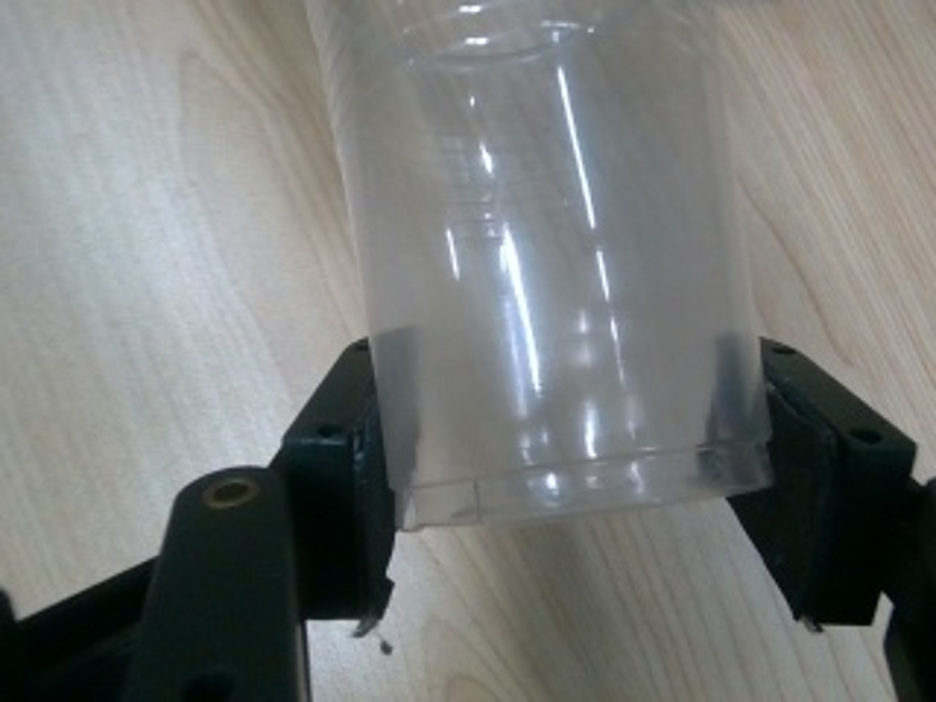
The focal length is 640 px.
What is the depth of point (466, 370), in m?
0.08
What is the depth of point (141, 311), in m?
0.16
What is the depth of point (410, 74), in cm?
7.8
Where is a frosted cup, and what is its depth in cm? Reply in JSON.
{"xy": [527, 109], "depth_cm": 7.5}
